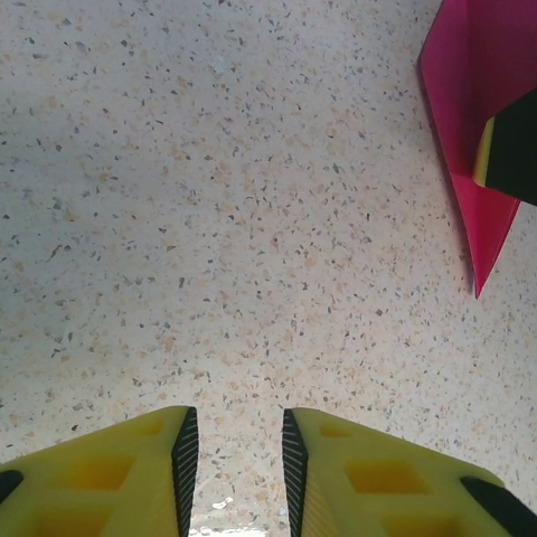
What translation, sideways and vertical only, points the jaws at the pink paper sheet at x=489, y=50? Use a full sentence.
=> The end effector points straight at the pink paper sheet at x=489, y=50 after shifting 144 millimetres to the right and 71 millimetres up.
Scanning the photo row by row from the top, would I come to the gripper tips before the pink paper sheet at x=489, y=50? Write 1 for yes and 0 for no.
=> 0.
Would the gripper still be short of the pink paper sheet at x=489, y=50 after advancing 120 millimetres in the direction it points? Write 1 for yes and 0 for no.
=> 1
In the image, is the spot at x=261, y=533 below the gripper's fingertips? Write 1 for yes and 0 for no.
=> 1.
